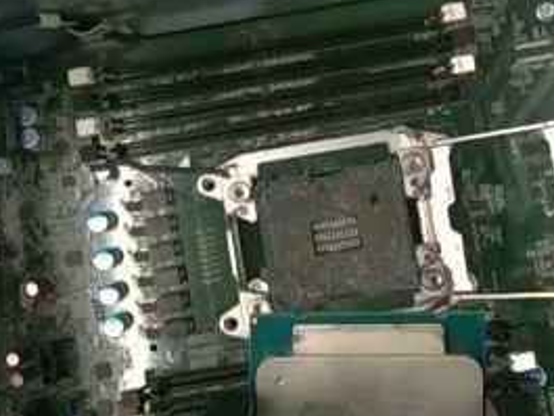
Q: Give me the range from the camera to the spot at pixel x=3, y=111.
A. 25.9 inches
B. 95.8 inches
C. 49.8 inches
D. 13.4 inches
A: D
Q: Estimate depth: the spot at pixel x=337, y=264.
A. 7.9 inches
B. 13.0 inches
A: B
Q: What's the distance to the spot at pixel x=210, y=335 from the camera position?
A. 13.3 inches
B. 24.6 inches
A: A
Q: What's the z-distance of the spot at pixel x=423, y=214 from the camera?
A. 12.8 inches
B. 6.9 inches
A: A
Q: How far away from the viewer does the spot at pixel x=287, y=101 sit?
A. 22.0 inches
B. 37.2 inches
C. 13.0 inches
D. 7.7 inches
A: C
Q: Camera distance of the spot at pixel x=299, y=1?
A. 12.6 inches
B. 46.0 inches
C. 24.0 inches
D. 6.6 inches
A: A
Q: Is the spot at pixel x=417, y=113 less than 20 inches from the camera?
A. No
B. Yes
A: B
